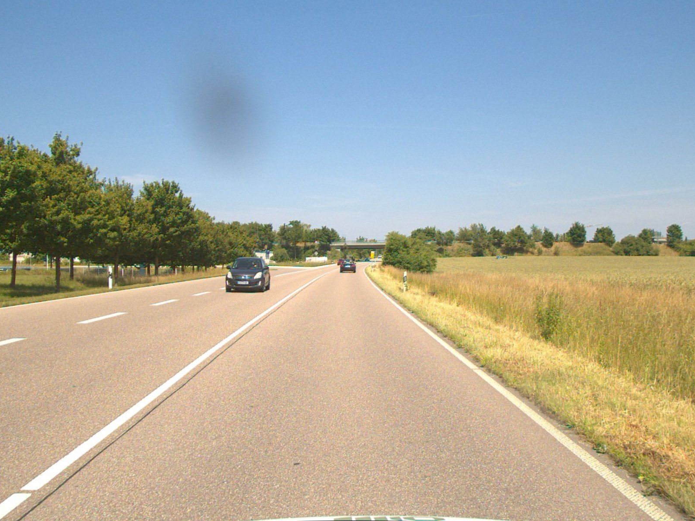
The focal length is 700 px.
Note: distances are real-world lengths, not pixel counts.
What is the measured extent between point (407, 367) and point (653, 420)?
416 centimetres

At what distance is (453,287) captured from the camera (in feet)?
89.4

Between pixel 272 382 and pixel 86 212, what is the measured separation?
30.8 metres

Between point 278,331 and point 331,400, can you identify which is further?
point 278,331

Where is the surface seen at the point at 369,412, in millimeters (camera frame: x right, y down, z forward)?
(224, 1441, 6996)

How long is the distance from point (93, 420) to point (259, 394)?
1932 mm

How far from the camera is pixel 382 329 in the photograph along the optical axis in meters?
15.2

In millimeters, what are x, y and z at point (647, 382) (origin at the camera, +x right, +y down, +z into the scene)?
(3987, 1545, 9289)

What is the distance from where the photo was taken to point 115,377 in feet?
29.3

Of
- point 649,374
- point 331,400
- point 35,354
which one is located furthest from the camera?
point 35,354

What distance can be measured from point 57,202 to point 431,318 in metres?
26.1

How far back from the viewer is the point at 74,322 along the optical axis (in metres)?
16.1

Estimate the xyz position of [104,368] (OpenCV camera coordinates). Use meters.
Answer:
(-3.30, 1.40, 9.57)

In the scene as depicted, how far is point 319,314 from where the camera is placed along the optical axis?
19109 mm

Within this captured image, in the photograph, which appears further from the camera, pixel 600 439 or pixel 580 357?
pixel 580 357

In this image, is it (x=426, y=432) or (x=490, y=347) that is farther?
(x=490, y=347)

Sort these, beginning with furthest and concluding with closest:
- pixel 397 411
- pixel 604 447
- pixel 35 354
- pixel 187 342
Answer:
1. pixel 187 342
2. pixel 35 354
3. pixel 397 411
4. pixel 604 447

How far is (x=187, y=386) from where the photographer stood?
27.2 feet

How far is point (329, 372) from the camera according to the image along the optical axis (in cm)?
941

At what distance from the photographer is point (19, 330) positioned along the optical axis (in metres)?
14.4

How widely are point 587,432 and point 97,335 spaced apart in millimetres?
10175

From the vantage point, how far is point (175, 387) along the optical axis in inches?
325

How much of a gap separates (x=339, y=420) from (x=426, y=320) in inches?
431
